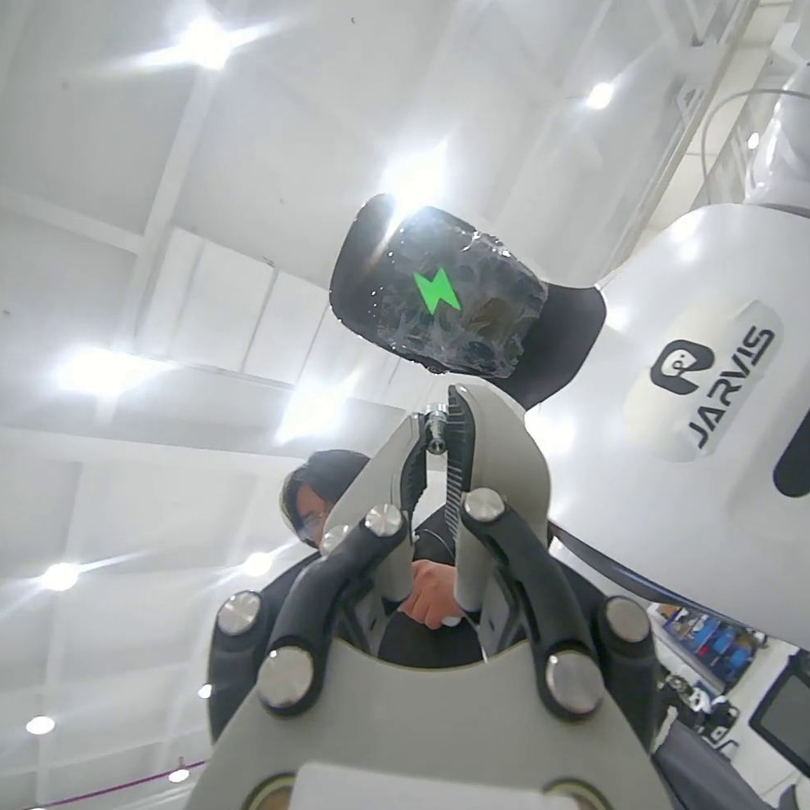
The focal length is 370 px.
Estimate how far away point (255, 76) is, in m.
2.239
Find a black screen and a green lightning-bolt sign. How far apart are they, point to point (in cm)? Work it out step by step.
Black screen: pixel (380, 269), depth ≈ 37.9 cm
Green lightning-bolt sign: pixel (437, 291), depth ≈ 37.1 cm
Difference in the image plane ≈ 6.4 cm
Depth difference = 37.9 - 37.1 = 0.8 cm
Distance = √(difference in the image plane² + depth difference²) = √(6.4² + 0.8²) = 6.4 cm
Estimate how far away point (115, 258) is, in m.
2.364
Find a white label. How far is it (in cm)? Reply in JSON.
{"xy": [419, 803], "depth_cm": 4.5}
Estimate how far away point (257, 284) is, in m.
2.710
